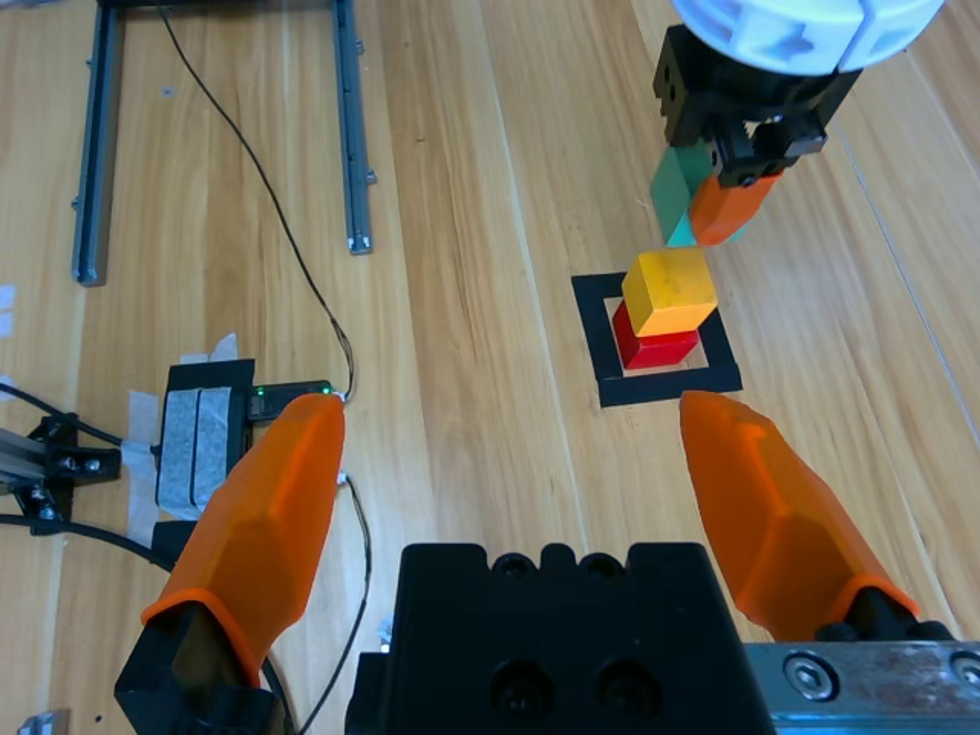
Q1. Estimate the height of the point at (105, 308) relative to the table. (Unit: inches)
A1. 0.0

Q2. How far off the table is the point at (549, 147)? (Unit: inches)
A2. 0.0

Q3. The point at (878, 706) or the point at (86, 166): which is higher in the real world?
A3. point at (878, 706)

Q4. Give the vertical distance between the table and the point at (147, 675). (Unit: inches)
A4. 11.7

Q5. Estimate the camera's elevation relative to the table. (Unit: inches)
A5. 15.1

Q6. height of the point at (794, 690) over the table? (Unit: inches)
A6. 12.0

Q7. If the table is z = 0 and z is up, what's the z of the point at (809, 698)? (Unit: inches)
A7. 12.0

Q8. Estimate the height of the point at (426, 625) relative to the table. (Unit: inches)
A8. 12.0

